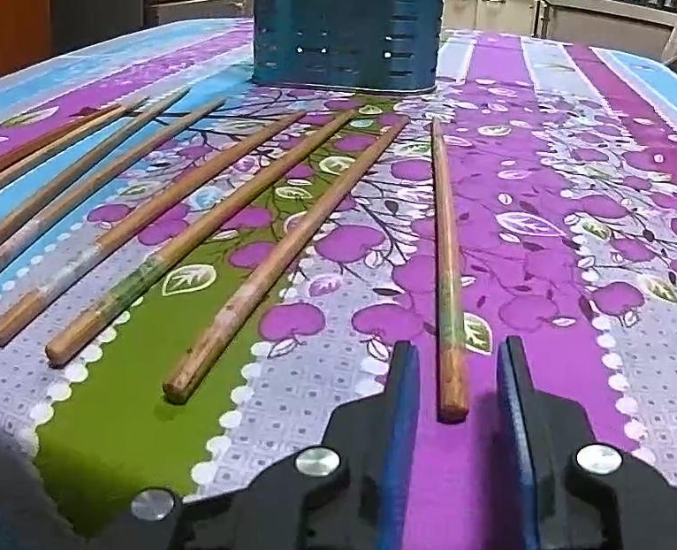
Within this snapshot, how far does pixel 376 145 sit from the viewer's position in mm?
280

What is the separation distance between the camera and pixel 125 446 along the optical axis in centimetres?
11.9

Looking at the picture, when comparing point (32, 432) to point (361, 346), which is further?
point (361, 346)

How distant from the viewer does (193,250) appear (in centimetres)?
19.4

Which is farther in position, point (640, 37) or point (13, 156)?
point (640, 37)

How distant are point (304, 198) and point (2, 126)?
0.285 m

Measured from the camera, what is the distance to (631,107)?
38.6 cm

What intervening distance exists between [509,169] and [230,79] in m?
0.273

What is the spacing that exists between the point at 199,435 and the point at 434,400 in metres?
0.058

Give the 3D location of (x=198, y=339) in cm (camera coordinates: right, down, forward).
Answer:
(-3.9, 1.8, 14.6)

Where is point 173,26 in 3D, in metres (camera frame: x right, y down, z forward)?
(-0.288, -0.391, 0.795)

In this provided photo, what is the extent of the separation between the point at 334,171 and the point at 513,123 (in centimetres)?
14.3

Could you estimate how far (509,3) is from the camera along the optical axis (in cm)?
278.1

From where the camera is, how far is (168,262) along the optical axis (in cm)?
18.2

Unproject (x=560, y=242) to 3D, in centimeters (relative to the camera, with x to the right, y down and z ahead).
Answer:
(8.5, -1.2, 19.6)

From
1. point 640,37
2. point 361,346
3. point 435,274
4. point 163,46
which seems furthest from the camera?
point 640,37

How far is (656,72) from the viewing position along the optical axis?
56.8cm

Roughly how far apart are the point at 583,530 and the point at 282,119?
28.8cm

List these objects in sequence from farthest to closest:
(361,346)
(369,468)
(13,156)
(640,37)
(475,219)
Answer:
1. (640,37)
2. (13,156)
3. (475,219)
4. (361,346)
5. (369,468)

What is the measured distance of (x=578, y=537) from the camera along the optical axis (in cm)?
6.5

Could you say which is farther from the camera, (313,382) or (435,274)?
(435,274)

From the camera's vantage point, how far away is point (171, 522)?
0.236ft

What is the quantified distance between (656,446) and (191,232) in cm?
16.6
